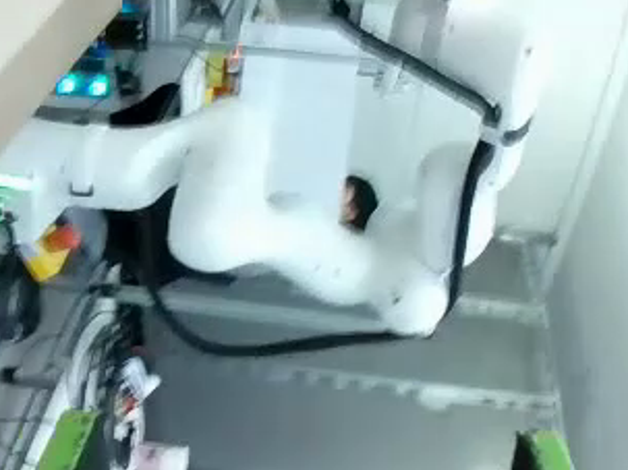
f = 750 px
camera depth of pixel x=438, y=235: 3 feet
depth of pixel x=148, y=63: 8 feet
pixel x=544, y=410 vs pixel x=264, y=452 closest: Pixel x=264, y=452
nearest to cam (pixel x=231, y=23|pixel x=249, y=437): Pixel x=231, y=23
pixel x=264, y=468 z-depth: 10 feet
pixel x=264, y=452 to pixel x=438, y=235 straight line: 8 feet
